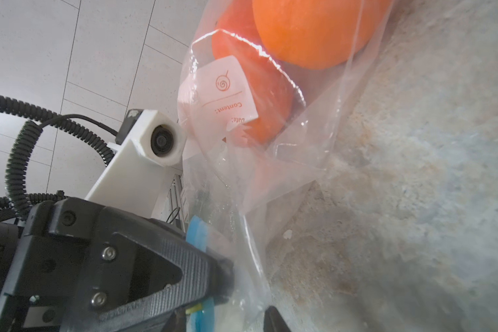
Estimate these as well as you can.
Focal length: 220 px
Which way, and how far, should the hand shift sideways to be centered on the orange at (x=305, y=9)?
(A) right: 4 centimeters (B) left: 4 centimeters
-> A
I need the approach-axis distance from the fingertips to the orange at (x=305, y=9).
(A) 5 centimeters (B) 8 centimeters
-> B
